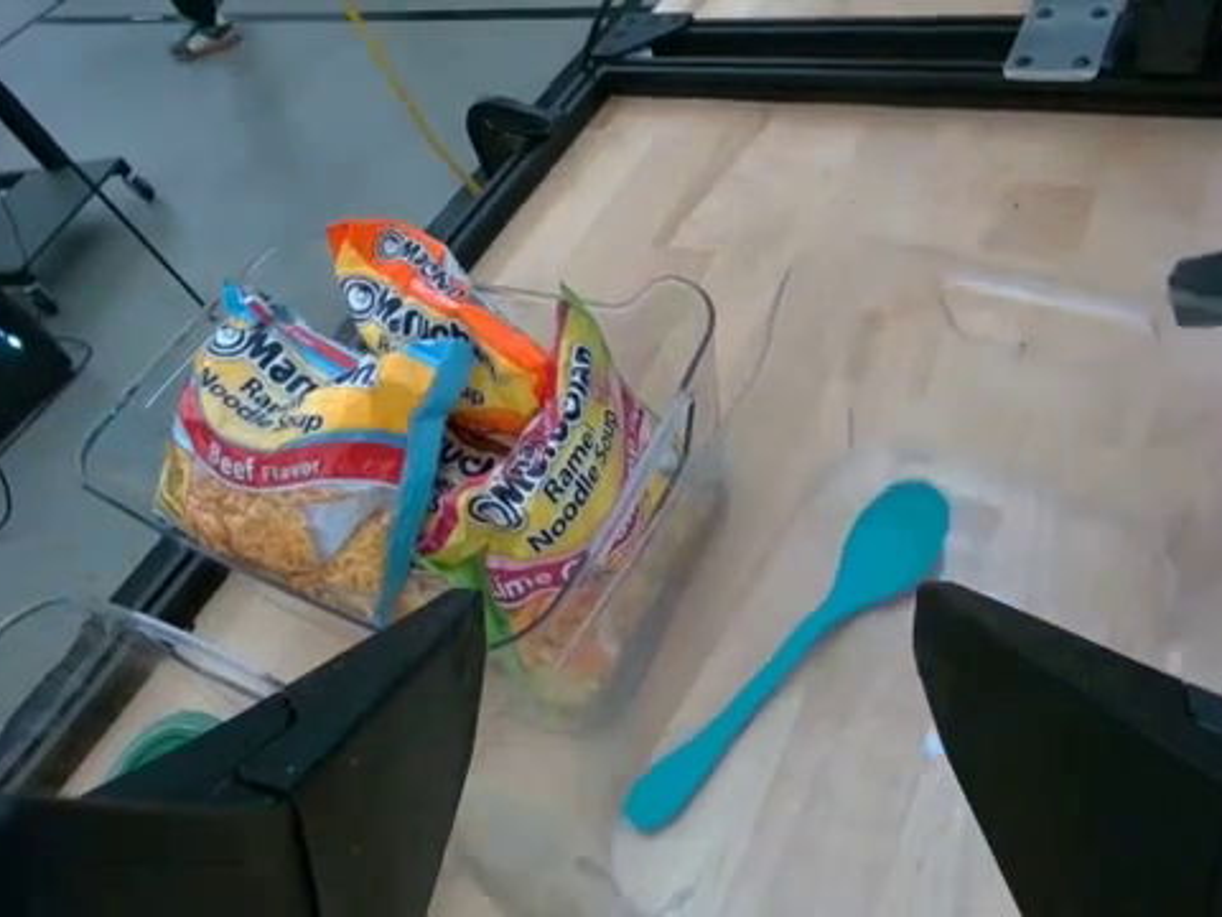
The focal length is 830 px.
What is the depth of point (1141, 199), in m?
0.434
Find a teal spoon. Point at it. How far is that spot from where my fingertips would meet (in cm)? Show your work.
Where the fingertips would meet: at (694, 610), depth ≈ 11.0 cm
Teal spoon: at (800, 648), depth ≈ 33.5 cm
Ahead = object depth - fingertip depth = 33.5 - 11.0 = 22.5 cm
Right of the fingertips ≈ 6.4 cm
Down from the fingertips ≈ 5.5 cm
Straight-line distance = √(ahead² + right² + down²) = √(22.5² + 6.4² + 5.5²) = 24.0 cm
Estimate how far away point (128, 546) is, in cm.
174.6
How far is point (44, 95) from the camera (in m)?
3.541
